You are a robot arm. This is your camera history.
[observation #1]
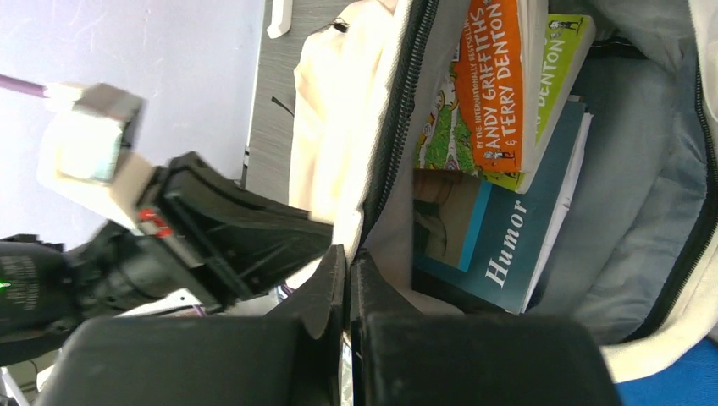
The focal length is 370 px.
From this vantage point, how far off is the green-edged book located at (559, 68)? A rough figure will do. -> 0.24 metres
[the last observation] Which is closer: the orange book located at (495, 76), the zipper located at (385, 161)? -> the zipper
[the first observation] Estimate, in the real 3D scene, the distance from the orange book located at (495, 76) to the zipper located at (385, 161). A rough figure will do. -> 0.15 metres
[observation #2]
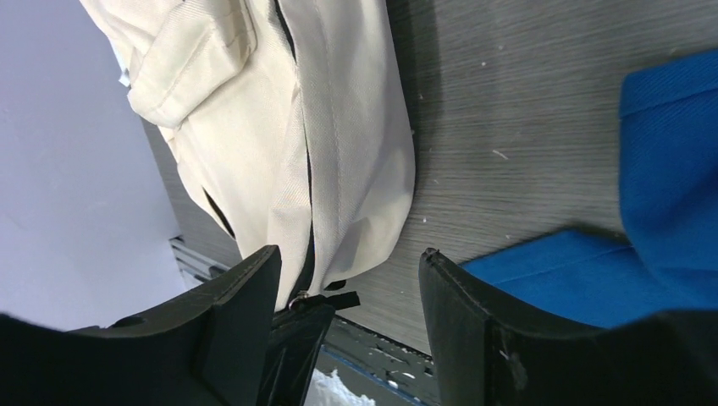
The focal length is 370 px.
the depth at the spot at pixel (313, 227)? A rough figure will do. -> 0.20 metres
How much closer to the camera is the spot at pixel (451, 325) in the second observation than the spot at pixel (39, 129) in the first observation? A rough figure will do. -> 0.47 metres
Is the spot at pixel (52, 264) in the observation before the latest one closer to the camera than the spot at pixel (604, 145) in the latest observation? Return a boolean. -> false
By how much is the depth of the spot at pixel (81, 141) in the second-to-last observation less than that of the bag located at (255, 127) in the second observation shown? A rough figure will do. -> 0.06 metres
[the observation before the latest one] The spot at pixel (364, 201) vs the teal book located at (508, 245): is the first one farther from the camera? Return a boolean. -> false
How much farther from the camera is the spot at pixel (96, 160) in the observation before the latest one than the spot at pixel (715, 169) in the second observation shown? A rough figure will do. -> 0.05 metres
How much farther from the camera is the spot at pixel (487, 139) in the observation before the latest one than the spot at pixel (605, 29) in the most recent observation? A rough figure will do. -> 0.10 metres
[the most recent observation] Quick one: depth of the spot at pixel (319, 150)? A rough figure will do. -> 0.18 metres
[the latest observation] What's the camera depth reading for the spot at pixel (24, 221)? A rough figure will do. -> 0.62 metres
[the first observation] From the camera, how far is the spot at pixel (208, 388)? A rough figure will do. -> 0.03 metres
